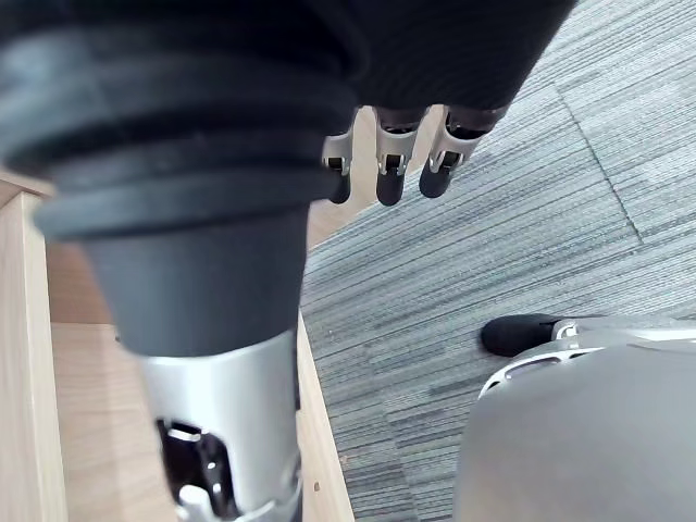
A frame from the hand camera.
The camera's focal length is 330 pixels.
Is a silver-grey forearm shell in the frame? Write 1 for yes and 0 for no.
1
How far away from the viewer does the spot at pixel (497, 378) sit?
21.0 cm.
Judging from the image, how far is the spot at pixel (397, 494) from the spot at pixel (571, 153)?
65.9 cm.
